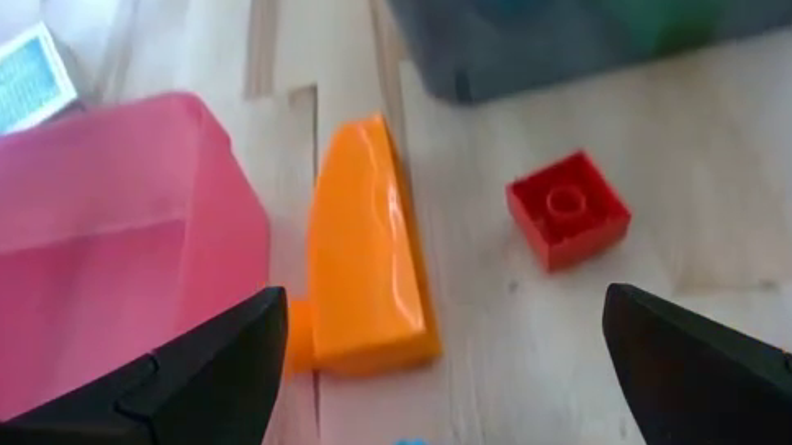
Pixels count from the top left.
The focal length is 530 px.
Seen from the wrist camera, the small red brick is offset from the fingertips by 5 cm to the right.
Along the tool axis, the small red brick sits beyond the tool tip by 8 cm.
